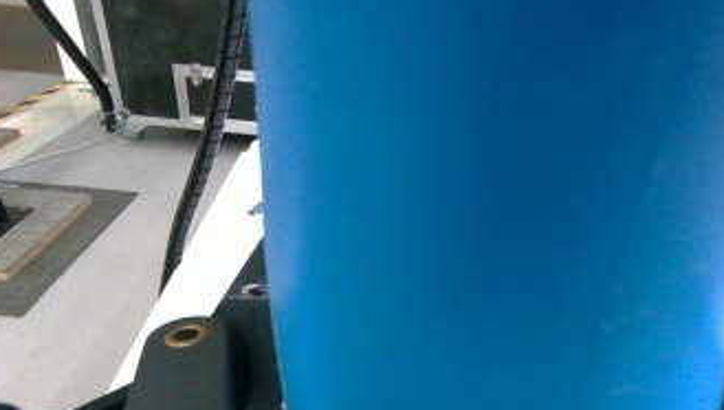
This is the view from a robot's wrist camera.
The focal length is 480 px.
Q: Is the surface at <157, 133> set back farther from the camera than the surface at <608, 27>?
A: Yes.
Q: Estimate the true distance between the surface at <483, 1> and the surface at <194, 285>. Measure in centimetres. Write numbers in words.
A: Thirty-two centimetres.
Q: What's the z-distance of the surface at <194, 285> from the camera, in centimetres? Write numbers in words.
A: Thirty-two centimetres.
